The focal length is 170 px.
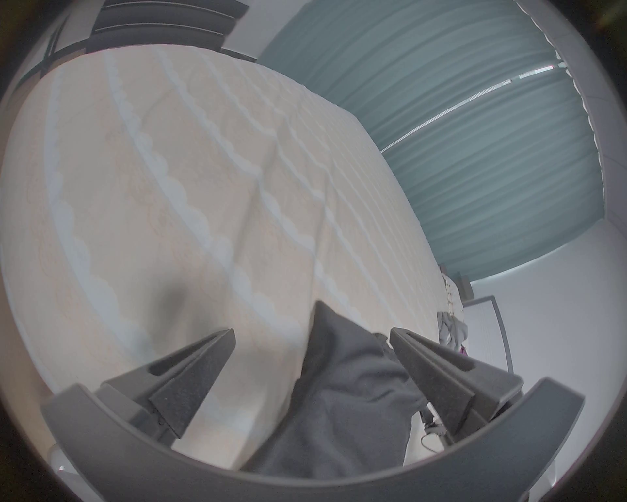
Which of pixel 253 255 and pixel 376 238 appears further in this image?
pixel 376 238

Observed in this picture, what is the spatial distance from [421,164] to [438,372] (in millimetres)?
1618

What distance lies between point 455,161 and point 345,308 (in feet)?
5.303

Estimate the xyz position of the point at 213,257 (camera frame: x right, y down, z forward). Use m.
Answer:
(-0.068, 0.004, 0.105)

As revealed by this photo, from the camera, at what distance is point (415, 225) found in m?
0.888

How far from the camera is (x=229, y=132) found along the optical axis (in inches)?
5.78

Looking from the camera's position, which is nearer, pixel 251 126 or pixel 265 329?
pixel 265 329

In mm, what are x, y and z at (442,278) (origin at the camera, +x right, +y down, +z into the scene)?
(1142, 237, 1256)

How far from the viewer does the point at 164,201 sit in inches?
3.50

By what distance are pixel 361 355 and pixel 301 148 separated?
0.944 ft

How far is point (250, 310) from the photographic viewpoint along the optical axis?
0.370ft

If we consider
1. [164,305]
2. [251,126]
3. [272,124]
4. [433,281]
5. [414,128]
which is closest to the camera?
[164,305]

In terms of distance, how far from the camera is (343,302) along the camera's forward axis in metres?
0.191

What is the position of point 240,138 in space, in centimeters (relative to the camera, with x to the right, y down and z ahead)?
(-7.9, -12.4, 15.7)

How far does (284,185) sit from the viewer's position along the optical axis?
183 mm

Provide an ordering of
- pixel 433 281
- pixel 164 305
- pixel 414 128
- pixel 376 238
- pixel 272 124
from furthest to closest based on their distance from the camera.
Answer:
pixel 414 128 → pixel 433 281 → pixel 376 238 → pixel 272 124 → pixel 164 305

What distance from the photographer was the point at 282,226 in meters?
0.161

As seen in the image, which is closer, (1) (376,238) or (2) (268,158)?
(2) (268,158)

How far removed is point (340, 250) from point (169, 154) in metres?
0.208

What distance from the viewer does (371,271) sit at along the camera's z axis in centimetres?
26.7

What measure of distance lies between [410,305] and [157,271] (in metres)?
0.458

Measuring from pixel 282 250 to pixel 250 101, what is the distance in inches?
9.30

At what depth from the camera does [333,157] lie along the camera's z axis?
0.326 metres
